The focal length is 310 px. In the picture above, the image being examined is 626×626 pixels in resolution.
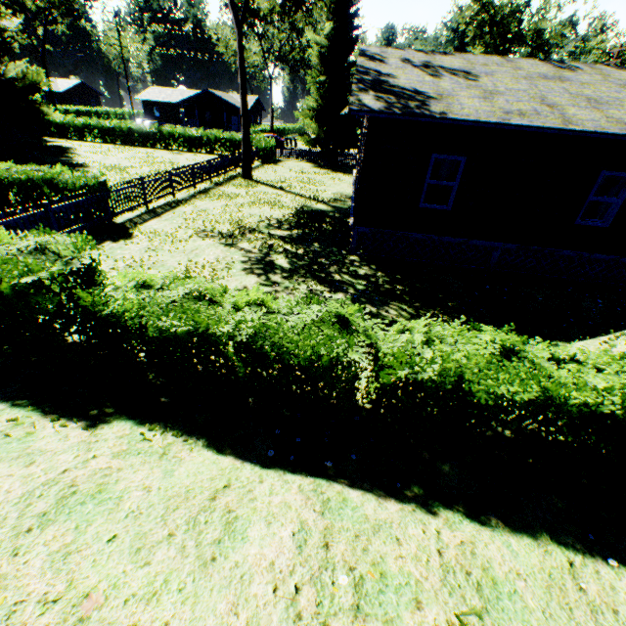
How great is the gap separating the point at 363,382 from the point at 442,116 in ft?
23.3

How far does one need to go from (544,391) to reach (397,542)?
2436mm

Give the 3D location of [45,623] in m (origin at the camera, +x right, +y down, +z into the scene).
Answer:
(-1.79, 2.08, 2.09)

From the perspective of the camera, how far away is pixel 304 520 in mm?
3197

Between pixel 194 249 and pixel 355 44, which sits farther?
pixel 355 44

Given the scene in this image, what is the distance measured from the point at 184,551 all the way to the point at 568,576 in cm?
407

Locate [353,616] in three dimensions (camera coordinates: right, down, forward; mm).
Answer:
(306, 2287, 2357)

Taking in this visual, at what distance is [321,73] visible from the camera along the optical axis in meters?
29.0

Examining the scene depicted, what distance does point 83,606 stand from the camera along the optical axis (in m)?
2.19

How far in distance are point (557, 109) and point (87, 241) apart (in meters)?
12.0

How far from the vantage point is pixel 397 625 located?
2352 millimetres

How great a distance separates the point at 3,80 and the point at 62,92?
48.6 meters

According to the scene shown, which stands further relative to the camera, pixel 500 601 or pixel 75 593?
pixel 500 601

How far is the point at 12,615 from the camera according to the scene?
83.2 inches

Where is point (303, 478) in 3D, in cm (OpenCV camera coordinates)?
(-12, 215, 405)

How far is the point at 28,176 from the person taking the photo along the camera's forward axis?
11133 mm

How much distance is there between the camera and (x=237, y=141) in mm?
33031

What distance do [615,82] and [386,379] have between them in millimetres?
14171

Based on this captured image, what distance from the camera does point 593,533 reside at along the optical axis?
3971 millimetres

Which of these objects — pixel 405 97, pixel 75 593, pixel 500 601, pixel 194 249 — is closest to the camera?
pixel 75 593

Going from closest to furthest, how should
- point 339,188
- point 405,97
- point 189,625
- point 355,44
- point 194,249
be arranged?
point 189,625 → point 405,97 → point 194,249 → point 339,188 → point 355,44

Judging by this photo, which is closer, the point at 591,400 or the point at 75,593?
the point at 75,593

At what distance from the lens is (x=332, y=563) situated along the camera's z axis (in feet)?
9.29
